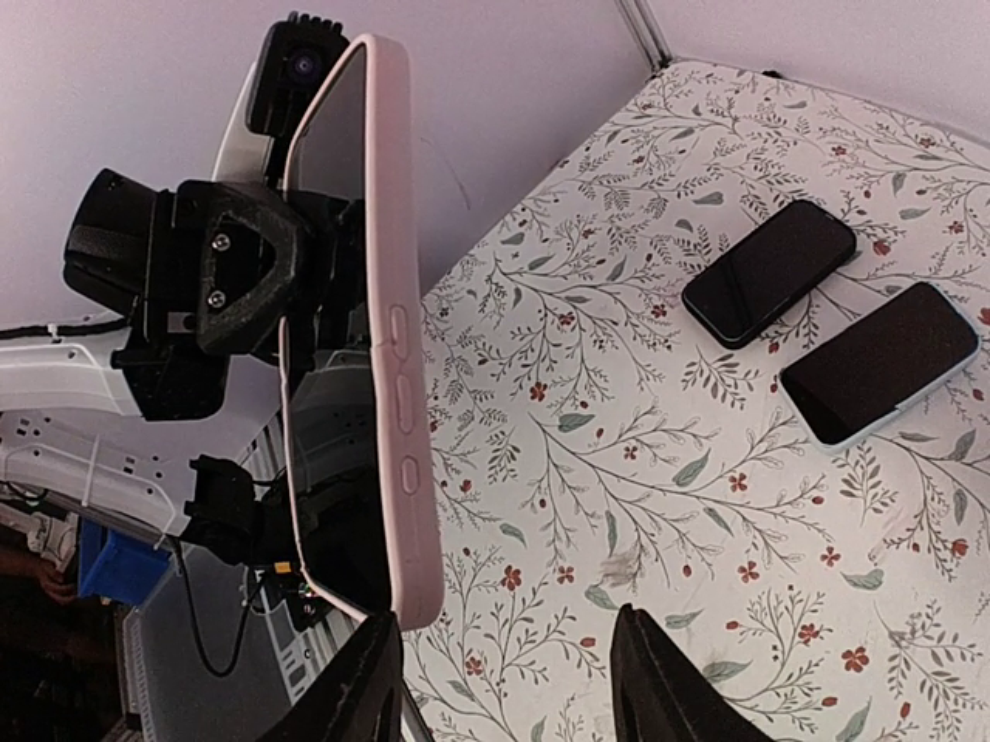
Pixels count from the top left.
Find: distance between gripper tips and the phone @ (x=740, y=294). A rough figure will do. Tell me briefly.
Straight-line range from the fingertips to the phone @ (x=740, y=294): 0.36 m.

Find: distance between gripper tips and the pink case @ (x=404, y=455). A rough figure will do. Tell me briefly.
Straight-line range from the fingertips to the pink case @ (x=404, y=455): 0.04 m.

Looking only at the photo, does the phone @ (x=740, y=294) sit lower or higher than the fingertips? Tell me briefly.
The phone @ (x=740, y=294) is higher in the photo.

